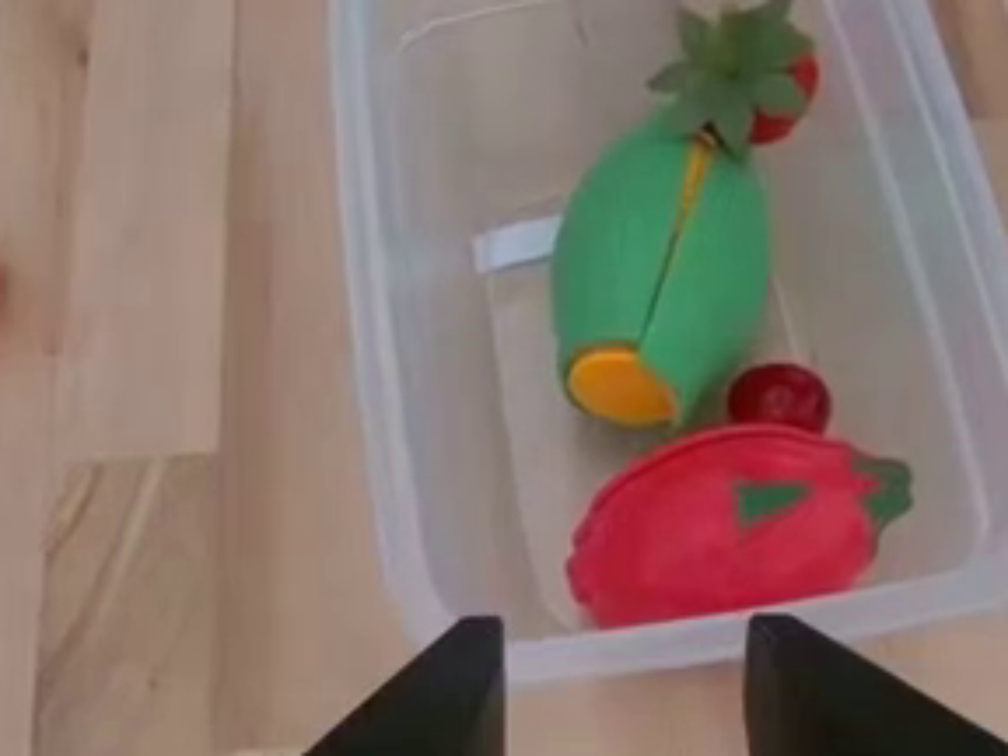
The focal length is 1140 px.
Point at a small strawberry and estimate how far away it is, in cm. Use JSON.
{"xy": [740, 78], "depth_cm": 26.5}
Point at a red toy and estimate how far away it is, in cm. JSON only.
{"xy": [733, 526], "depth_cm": 23.3}
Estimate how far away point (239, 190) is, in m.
0.328
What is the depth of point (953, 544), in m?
0.226
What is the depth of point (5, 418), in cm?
30.9
